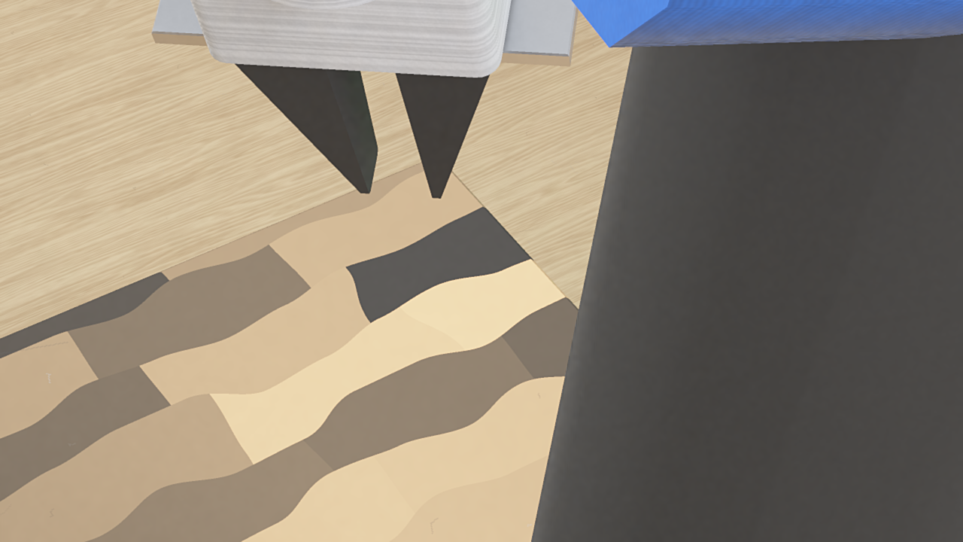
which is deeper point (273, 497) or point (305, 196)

point (305, 196)

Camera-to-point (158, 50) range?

~202.9cm

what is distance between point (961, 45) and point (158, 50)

~186.4cm

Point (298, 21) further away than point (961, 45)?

yes

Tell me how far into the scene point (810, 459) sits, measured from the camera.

~25.7cm

